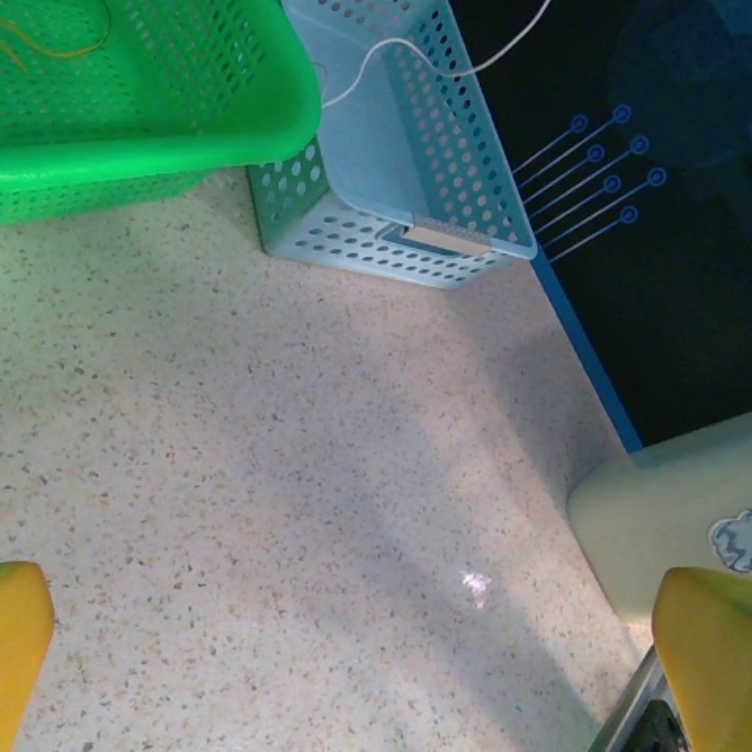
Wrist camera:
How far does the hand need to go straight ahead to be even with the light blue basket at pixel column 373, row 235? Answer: About 0.328 m.
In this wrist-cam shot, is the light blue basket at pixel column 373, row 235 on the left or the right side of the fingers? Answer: Right.
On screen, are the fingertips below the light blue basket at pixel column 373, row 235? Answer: Yes.
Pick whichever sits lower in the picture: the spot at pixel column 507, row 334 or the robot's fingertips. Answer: The robot's fingertips.
